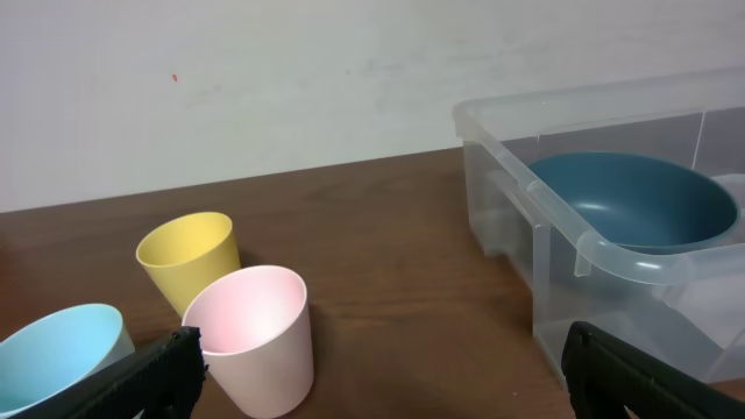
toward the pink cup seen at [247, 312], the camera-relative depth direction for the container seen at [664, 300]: farther
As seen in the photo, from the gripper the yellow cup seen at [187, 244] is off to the left.
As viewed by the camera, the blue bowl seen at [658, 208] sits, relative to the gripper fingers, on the right.
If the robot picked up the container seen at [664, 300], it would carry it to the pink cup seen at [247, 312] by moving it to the left in the frame.
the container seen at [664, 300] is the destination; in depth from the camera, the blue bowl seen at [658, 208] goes closer
